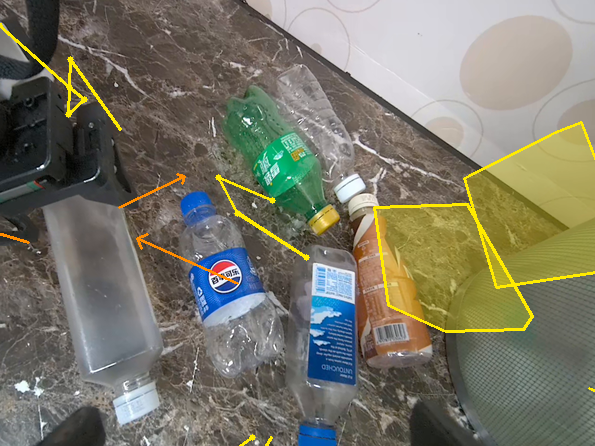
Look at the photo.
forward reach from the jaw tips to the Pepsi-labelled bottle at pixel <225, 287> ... 5.8 inches
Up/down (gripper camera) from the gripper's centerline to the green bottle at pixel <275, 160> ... up
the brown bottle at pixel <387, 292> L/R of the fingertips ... right
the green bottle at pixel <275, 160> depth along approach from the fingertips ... 9.7 inches
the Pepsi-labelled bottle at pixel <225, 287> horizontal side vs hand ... left
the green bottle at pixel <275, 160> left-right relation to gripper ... right
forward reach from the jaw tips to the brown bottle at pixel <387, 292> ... 6.6 inches
